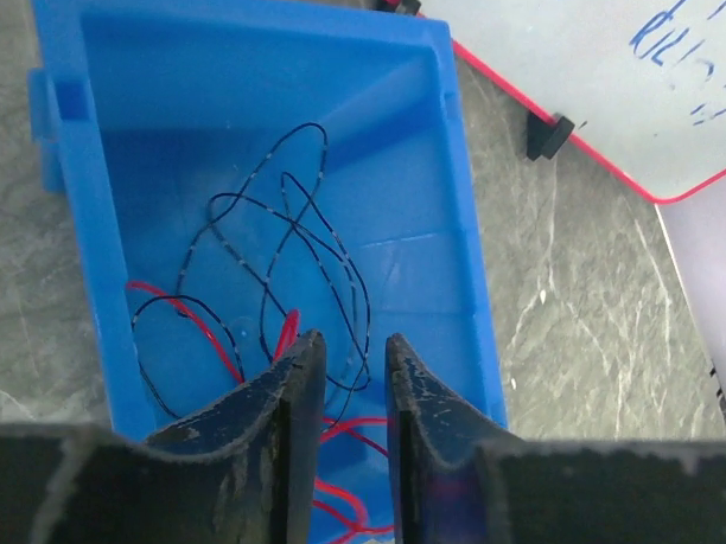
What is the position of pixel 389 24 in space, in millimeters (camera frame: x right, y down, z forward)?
(11, -97, 201)

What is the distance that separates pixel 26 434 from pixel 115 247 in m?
0.12

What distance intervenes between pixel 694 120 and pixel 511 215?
15.7 centimetres

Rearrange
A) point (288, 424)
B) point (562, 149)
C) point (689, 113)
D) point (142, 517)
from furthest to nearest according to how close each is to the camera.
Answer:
point (562, 149)
point (689, 113)
point (288, 424)
point (142, 517)

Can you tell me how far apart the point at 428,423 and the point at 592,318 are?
1.342 ft

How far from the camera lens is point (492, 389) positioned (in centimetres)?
22.1

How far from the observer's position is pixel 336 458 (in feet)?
0.98

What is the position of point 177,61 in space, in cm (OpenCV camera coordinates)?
(-6.6, -7.5, 18.4)

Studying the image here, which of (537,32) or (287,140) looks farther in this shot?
(537,32)

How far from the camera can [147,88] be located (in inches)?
7.89

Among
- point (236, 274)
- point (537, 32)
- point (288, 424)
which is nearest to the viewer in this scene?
point (288, 424)

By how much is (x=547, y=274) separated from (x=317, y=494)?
251mm

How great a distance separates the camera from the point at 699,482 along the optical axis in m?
0.03

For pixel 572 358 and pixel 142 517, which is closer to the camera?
pixel 142 517

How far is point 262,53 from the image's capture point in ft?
0.63

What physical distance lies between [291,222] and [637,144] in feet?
0.96

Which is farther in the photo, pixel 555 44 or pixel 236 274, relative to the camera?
pixel 555 44

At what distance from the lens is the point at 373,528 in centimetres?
25.4

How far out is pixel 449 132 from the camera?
0.22 meters

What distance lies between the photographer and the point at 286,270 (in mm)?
290

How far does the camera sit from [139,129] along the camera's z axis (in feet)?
0.78

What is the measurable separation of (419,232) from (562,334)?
237 mm

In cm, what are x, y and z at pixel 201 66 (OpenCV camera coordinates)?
(-6.0, -7.6, 19.2)
